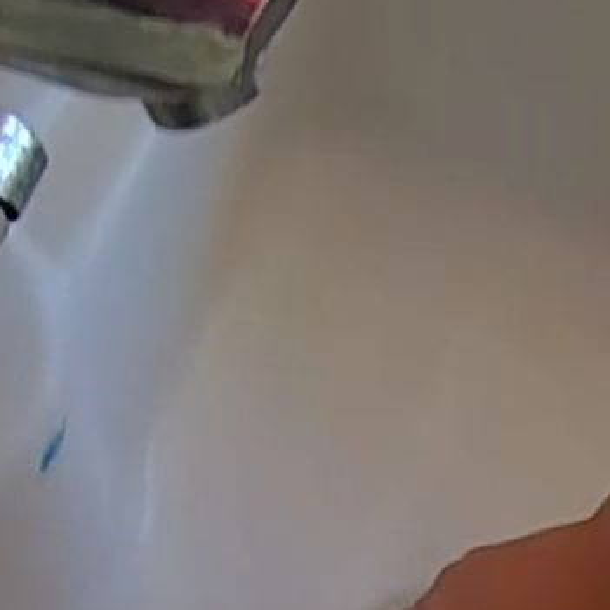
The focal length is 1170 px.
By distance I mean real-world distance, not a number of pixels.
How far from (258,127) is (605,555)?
0.852 feet

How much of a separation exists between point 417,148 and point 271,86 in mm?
80

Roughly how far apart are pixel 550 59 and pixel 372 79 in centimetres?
8.5

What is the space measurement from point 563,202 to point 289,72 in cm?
15.0

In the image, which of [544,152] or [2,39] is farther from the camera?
[544,152]

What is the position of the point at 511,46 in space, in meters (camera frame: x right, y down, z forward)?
(0.097, -0.121, 0.548)

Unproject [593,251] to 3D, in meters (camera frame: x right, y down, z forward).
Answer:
(0.144, -0.027, 0.593)

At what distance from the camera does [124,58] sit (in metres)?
0.19

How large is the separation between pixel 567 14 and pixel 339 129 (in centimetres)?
12.3

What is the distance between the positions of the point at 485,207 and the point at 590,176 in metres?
0.05

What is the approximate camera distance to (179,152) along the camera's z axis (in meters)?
0.59

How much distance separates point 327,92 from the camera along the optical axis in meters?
0.58

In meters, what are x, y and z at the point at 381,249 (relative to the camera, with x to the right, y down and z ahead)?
(0.039, -0.029, 0.607)

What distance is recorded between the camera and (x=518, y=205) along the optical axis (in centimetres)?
59.2

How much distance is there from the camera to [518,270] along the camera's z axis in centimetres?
60.3

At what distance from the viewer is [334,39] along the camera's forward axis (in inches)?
22.10

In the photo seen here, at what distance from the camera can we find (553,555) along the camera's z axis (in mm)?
490

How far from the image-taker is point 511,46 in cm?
54.8

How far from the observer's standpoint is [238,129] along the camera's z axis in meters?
0.58

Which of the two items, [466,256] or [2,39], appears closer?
[2,39]
